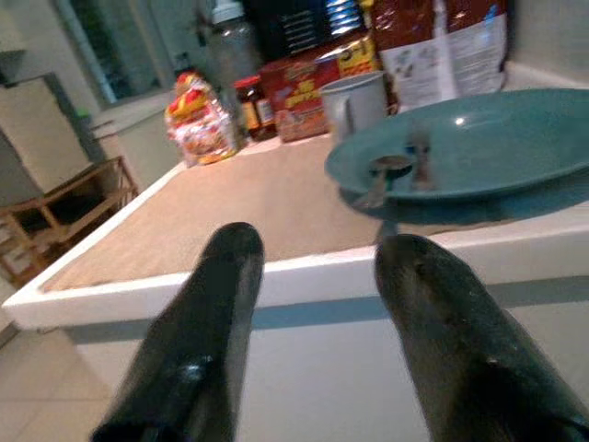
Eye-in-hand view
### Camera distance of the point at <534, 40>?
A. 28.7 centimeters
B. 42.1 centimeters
B

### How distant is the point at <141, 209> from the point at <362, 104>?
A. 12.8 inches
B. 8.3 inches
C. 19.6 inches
A

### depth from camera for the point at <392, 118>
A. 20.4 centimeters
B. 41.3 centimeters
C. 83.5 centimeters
B

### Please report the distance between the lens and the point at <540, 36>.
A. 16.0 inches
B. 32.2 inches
A

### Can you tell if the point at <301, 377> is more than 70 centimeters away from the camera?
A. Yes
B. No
B

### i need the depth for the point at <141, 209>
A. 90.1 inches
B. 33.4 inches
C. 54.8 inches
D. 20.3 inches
D

